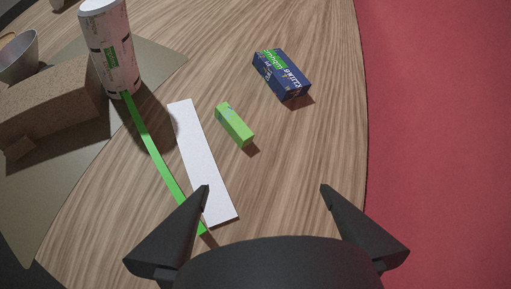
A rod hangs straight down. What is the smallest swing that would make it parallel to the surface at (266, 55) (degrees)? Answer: 90
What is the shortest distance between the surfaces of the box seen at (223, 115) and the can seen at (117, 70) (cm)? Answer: 11.2
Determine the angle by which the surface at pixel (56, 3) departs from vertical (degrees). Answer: 0
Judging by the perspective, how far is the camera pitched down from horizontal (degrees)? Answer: 59
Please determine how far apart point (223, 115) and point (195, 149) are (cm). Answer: 5.1
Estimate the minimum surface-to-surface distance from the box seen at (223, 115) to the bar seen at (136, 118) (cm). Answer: 8.3
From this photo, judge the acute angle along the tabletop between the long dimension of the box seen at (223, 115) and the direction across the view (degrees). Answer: 50
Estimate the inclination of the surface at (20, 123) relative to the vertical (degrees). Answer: 0
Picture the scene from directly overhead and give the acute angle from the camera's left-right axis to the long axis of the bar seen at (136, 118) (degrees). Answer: 52
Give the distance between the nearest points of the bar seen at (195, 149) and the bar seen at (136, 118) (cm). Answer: 0.3
